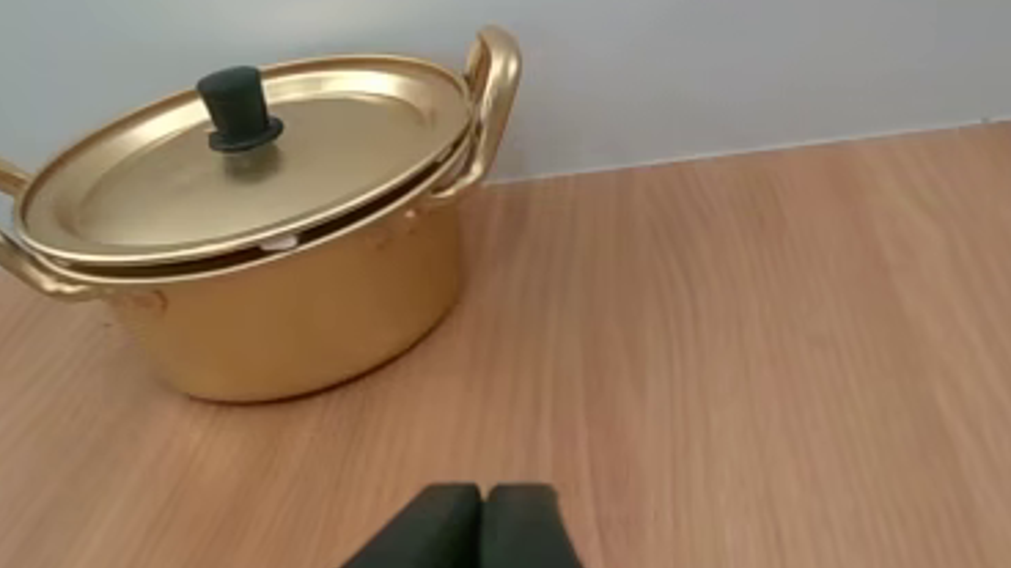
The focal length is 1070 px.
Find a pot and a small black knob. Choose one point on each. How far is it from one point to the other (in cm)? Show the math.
Pot: pixel (281, 322), depth ≈ 36.0 cm
Small black knob: pixel (234, 113), depth ≈ 38.6 cm
Gap across the image ≈ 7.8 cm
Depth gap = 38.6 - 36.0 = 2.6 cm
Distance = sqrt(gap across the image^2 + depth gap^2) = sqrt(7.8^2 + 2.6^2) = 8.2 cm
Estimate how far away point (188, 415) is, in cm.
39.1
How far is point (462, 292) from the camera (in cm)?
43.1
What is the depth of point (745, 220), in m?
0.442
